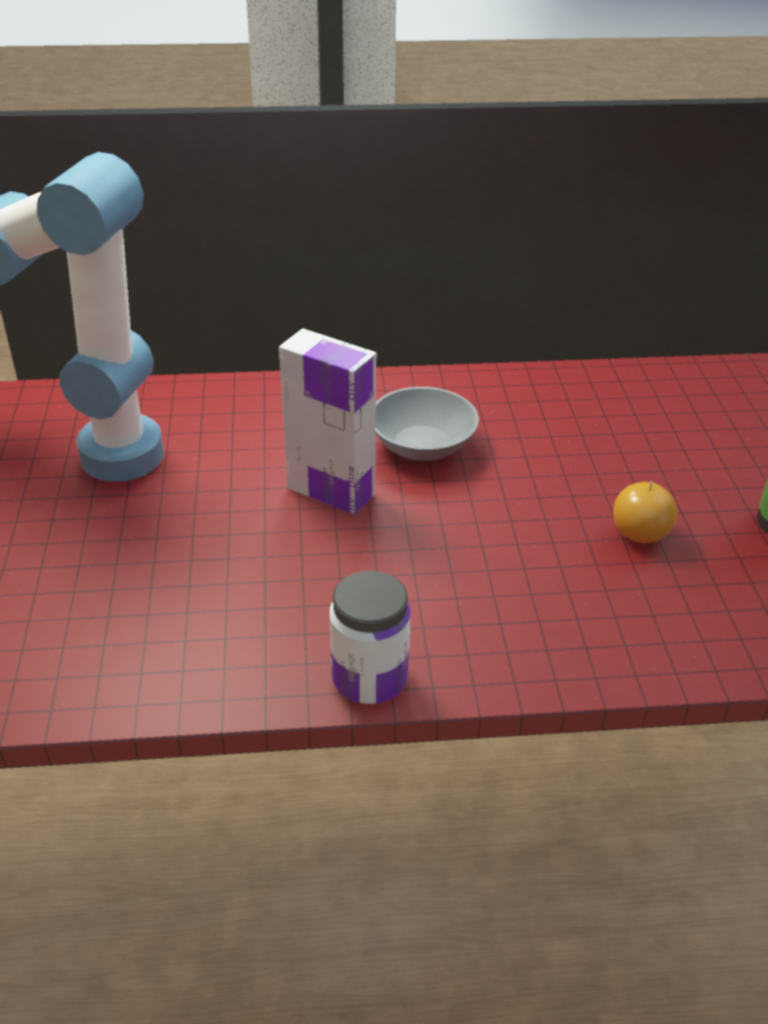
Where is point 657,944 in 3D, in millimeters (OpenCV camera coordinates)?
(422, 667, 1646)

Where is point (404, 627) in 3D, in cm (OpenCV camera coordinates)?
(1.7, 9.7, 89.2)

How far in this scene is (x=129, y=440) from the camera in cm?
116.5

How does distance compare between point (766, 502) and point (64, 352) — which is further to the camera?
point (64, 352)

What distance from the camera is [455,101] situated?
14.930 feet

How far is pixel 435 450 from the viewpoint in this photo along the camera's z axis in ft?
3.822

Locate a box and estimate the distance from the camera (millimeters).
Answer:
(329, 419), 1074 millimeters

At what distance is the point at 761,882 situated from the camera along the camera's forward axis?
5.675 feet

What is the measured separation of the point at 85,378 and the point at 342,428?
10.68 inches

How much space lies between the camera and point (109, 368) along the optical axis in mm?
1090

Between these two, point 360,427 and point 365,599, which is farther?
point 360,427

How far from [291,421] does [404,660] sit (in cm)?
31.0

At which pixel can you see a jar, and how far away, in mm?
(369, 636), 880 mm

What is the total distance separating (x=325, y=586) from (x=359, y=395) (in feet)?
0.626

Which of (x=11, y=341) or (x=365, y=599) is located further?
(x=11, y=341)

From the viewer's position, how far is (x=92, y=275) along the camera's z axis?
3.374ft

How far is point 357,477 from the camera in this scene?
1.109 metres

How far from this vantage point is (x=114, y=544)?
1094mm

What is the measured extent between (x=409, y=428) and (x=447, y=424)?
45mm
